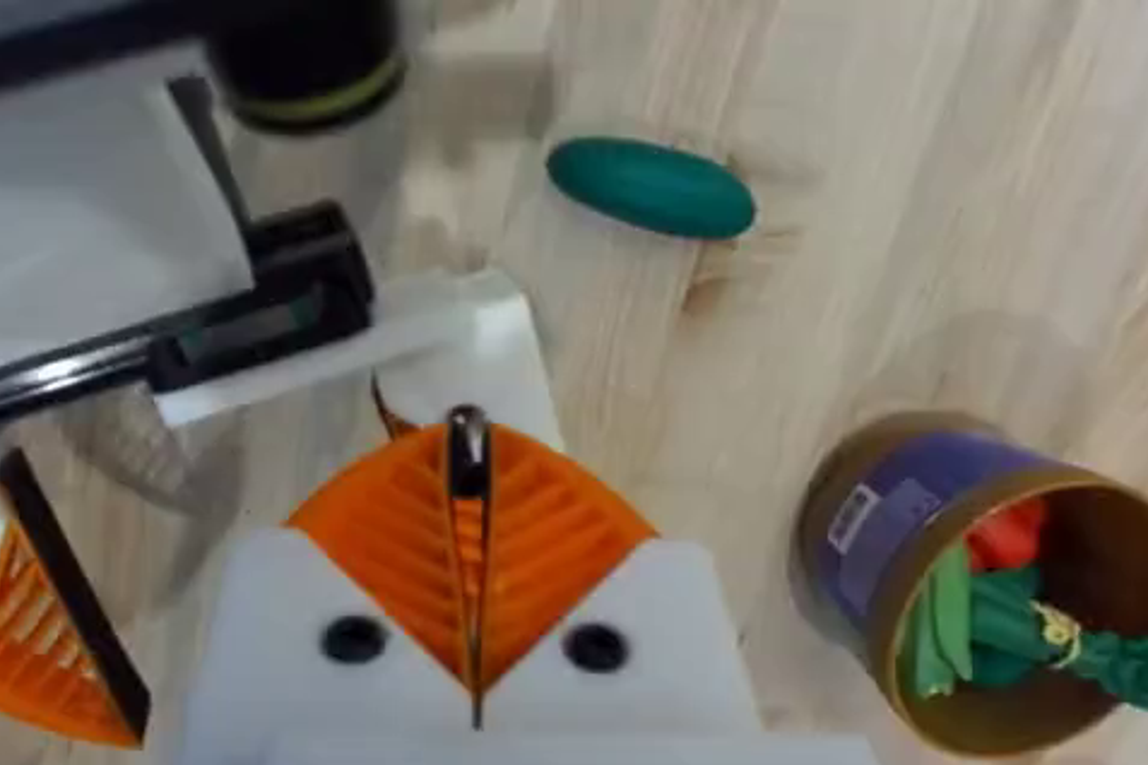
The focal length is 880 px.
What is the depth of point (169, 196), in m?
0.133
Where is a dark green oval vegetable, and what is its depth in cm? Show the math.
Location: (648, 184)
Edges: (547, 160), (755, 212)
Apparent size = √((755 - 547)² + (212 - 160)²) = 214 px
Actual size ≈ 8.9 cm
Distance from the camera = focal length · actual size / apparent size = 880 · 8.9 / 214 = 36.6 cm
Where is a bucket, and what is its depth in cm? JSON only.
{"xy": [927, 470], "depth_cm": 38.6}
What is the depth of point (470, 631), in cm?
12.8
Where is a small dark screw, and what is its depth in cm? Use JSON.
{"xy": [595, 645], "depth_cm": 12.6}
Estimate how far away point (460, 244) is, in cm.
37.9
